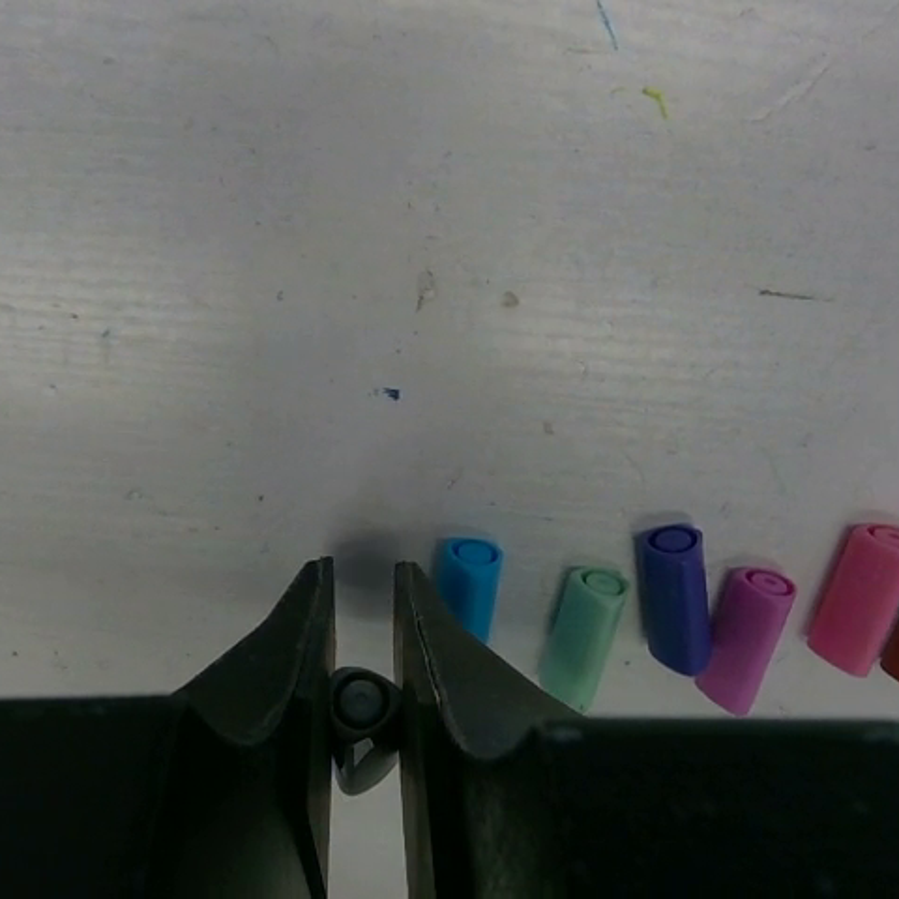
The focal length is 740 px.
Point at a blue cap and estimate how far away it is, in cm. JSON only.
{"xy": [671, 579], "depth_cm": 14.5}
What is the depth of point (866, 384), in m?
0.135
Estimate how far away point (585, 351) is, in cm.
13.4
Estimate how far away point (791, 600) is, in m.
0.147
